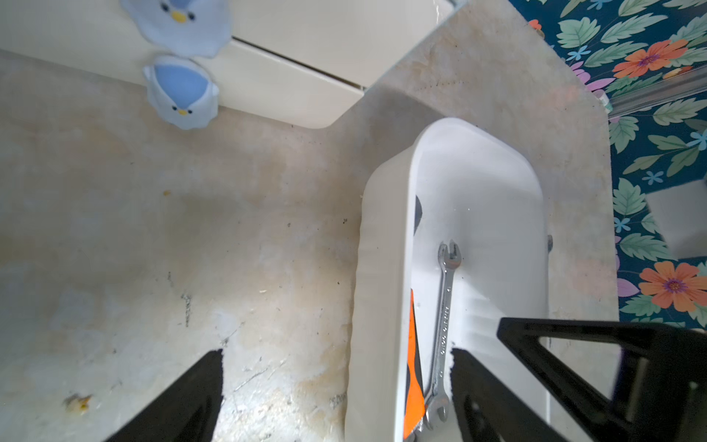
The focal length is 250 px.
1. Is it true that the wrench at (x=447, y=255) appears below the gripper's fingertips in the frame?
no
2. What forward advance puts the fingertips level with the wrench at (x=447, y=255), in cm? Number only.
13.0
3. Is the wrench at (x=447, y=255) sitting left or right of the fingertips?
right
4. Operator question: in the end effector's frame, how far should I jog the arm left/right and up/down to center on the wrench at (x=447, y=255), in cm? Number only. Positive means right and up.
[9.7, -4.2]
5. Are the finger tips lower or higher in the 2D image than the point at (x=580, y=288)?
lower
